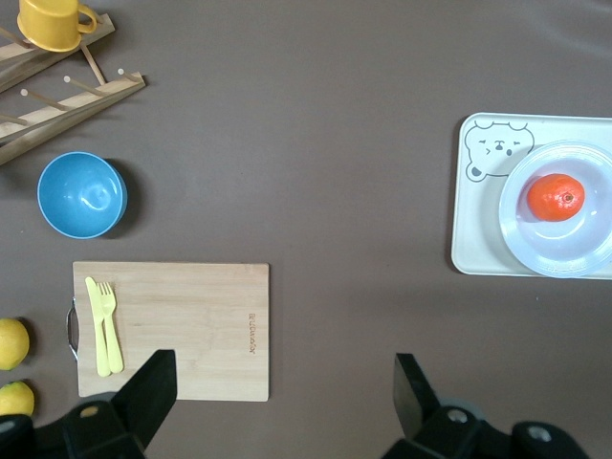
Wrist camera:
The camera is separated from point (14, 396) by 62.5 centimeters.
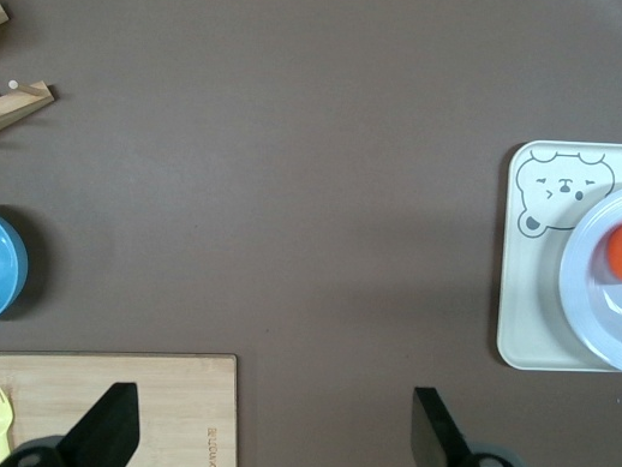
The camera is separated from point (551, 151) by 53.7 centimeters.
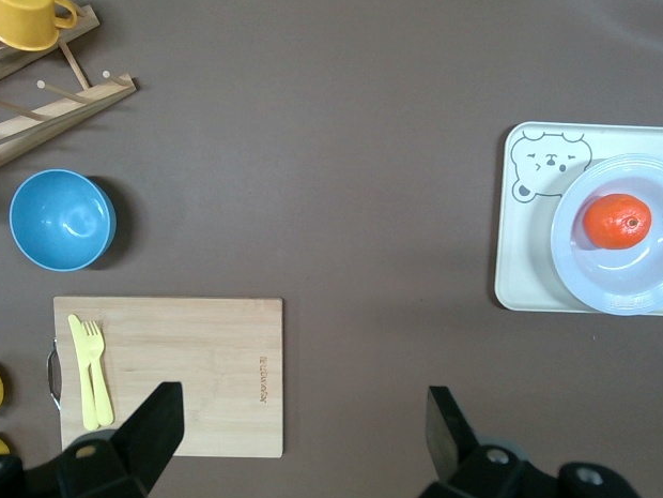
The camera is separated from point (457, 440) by 11.5 centimeters.
